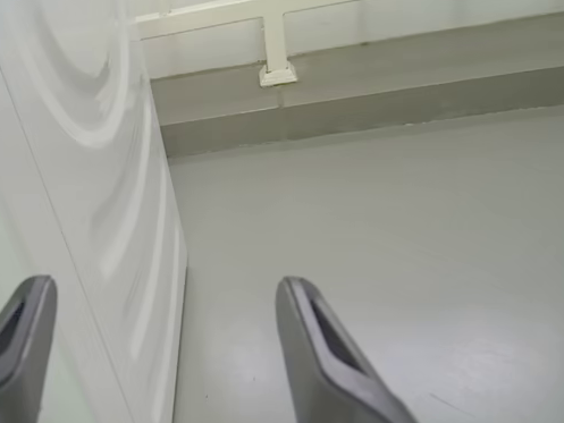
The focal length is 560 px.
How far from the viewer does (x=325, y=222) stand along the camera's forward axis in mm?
873

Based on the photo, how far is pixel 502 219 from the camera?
0.848 m

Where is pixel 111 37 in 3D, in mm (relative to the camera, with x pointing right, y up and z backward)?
(-156, 163, -497)

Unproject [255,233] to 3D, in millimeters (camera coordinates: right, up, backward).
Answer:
(-41, -34, -867)

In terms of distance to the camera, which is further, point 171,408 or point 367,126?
point 367,126

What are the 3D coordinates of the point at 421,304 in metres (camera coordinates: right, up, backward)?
(0.162, -0.112, -0.727)

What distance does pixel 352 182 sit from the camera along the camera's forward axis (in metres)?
0.952

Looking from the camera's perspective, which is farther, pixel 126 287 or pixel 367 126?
pixel 367 126

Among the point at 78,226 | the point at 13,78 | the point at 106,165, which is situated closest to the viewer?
the point at 13,78

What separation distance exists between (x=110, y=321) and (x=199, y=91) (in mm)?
786

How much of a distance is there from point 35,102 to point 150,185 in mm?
302

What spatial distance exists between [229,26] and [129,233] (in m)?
0.732

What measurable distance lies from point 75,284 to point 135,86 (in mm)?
309

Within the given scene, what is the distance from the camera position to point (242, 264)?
2.645 feet

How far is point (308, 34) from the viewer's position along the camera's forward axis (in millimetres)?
1188

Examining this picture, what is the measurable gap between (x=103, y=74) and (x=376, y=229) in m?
0.505

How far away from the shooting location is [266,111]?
1.036m

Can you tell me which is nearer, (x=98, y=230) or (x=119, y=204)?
(x=98, y=230)

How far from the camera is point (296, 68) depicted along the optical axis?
3.819ft

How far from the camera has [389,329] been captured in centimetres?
70.0

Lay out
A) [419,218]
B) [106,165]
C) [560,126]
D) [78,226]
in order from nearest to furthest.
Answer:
[78,226] < [106,165] < [419,218] < [560,126]

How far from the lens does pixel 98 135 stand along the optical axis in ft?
1.393

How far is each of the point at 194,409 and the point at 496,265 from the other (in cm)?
42.0
